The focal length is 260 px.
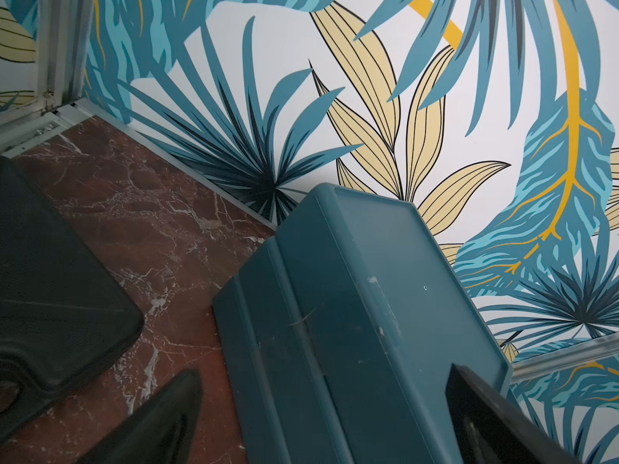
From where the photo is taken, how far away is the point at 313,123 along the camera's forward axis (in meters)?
0.393

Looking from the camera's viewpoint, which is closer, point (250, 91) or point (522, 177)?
point (250, 91)

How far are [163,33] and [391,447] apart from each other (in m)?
0.475

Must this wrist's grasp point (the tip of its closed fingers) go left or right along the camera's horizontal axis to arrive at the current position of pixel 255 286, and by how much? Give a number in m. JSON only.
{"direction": "left", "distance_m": 0.059}

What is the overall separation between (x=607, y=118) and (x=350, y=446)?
0.514 metres

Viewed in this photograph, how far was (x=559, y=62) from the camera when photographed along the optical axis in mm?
310

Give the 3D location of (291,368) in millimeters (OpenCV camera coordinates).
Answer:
(-15, 110, 226)

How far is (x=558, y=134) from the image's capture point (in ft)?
1.187

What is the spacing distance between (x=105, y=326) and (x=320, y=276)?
0.172 meters

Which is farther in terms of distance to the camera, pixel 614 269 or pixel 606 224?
pixel 614 269

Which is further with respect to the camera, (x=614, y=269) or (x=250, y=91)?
(x=614, y=269)

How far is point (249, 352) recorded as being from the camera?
0.270m

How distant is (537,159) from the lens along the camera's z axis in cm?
38.7

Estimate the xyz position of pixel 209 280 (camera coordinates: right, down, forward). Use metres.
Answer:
(-0.132, 0.061, 0.358)

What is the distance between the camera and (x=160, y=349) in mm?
284

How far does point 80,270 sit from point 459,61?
18.02 inches

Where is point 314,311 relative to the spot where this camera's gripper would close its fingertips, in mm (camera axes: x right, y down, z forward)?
(-1, 9, 113)

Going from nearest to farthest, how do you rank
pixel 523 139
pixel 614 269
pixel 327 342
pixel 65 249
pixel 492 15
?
pixel 327 342 < pixel 65 249 < pixel 492 15 < pixel 523 139 < pixel 614 269

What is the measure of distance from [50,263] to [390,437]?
27.3 centimetres

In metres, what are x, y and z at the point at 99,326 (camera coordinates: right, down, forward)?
(-0.161, 0.069, 0.211)

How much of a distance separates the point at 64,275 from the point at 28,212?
58 mm

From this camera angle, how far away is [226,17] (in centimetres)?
32.6

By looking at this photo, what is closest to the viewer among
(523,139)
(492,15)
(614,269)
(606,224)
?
(492,15)

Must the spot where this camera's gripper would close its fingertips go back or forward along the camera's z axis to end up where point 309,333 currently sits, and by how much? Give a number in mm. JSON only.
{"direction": "forward", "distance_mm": 118}

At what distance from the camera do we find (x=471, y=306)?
27.9 centimetres

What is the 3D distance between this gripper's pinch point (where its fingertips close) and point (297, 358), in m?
0.136

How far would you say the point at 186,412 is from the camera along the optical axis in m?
0.089
